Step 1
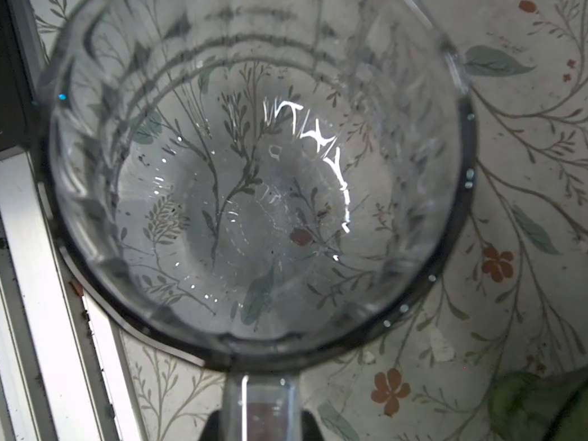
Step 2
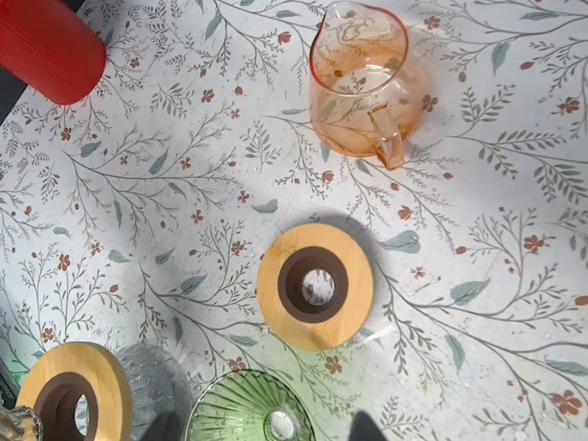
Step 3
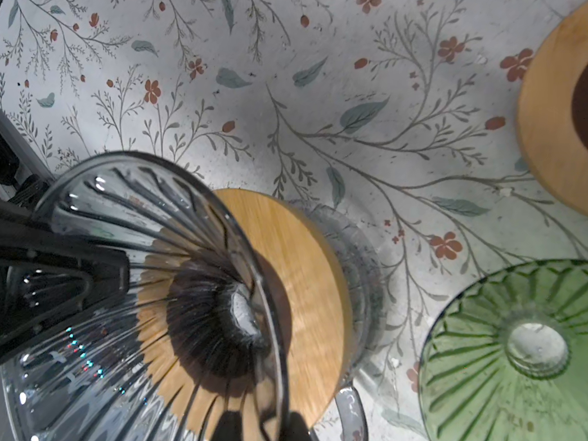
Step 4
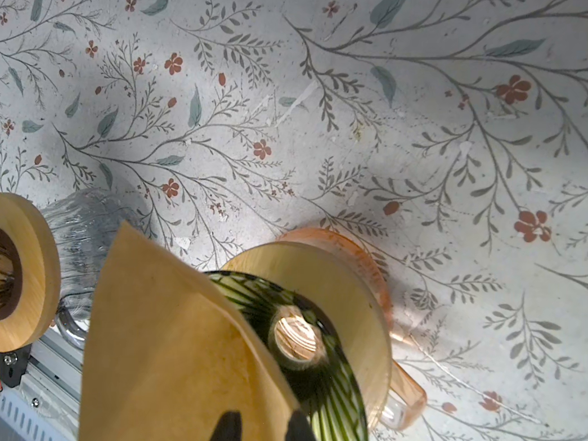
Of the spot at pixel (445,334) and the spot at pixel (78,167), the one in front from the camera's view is the spot at pixel (445,334).
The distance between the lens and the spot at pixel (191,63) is 11.8 inches.
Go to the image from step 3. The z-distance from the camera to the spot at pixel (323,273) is 5.5 inches.
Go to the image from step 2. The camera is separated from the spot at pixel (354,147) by 13.7 inches.
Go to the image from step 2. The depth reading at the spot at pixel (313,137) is 15.1 inches.
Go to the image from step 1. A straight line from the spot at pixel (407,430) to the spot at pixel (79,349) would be 6.3 inches long.
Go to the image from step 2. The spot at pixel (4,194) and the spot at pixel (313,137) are 16.7 inches apart.
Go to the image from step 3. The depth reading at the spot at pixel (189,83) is 11.4 inches.
